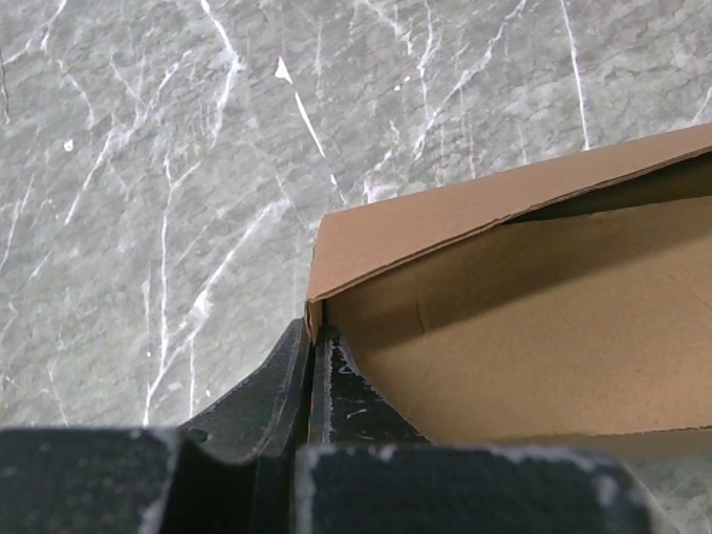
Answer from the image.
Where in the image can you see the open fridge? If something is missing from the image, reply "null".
null
At what distance from the camera does point x=137, y=369 appear? Write numbers in words.
Thirty-six centimetres
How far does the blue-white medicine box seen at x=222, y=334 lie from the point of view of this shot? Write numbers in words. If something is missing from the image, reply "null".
null
Point to the box. If something is missing from the image, reply "null".
x=572, y=337
Camera-wise, point x=651, y=37 or point x=495, y=352, which is closer?
Point x=495, y=352
